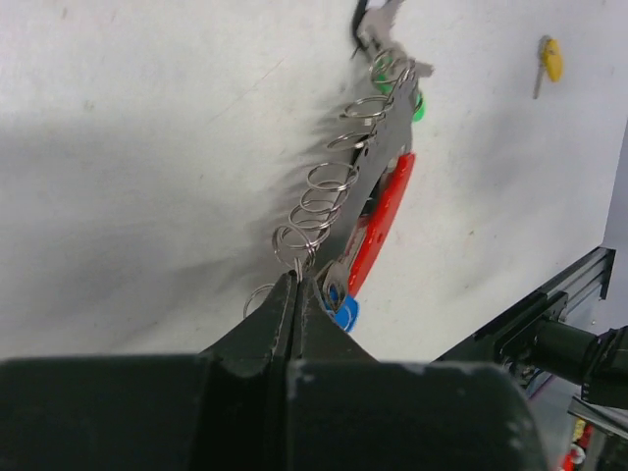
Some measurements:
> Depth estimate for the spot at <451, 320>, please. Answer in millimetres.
342 mm
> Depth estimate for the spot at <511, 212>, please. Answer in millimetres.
373 mm
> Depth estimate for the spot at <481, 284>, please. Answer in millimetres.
364 mm
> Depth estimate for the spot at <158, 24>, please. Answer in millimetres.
142 mm
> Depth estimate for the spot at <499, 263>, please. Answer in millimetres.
380 mm
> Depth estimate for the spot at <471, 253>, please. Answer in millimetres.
338 mm
